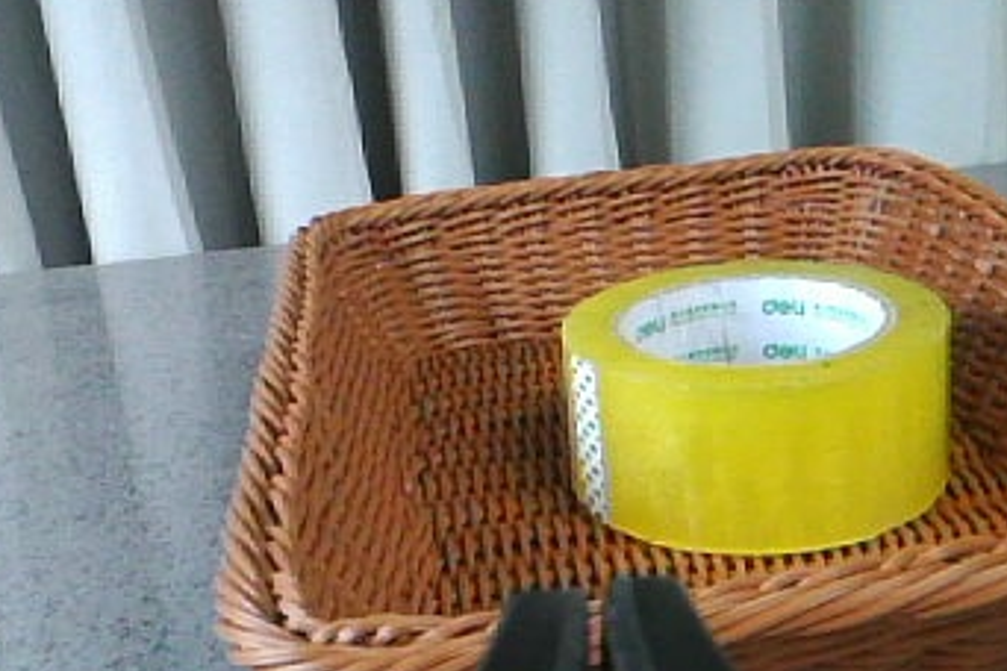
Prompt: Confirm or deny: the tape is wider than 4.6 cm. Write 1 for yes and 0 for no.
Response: 1

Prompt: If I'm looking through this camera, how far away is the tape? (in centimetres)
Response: About 36.5 cm.

